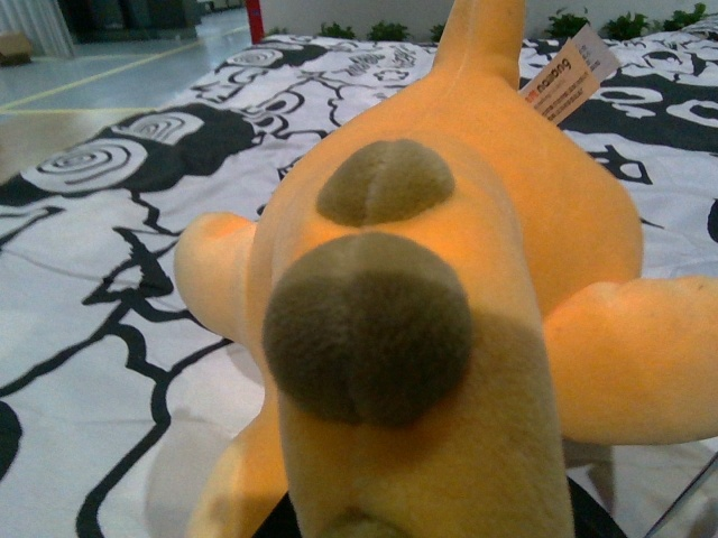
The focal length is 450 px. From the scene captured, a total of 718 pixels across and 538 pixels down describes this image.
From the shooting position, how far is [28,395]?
21.3 centimetres

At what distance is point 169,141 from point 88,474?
1.479 feet

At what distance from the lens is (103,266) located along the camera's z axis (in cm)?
30.8

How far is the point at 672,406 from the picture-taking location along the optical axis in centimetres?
10.1

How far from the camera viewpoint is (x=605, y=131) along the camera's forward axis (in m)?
0.511

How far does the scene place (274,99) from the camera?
0.704 metres

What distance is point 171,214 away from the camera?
0.382 m

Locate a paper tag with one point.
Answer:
(567, 73)

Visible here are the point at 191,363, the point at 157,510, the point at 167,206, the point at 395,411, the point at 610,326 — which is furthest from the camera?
the point at 167,206

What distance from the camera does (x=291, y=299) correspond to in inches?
3.04

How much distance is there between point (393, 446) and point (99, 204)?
403 millimetres

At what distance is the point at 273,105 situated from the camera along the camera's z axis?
2.213ft

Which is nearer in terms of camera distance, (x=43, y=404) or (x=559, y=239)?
(x=559, y=239)

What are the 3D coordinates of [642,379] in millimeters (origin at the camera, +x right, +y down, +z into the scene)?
(65, 24, 101)

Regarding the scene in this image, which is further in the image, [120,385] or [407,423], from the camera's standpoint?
[120,385]

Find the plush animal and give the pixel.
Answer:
(449,281)

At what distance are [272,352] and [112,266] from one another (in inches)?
10.93

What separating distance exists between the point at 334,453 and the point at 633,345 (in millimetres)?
75

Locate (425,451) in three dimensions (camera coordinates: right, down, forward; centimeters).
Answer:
(1.1, 2.8, 7.1)
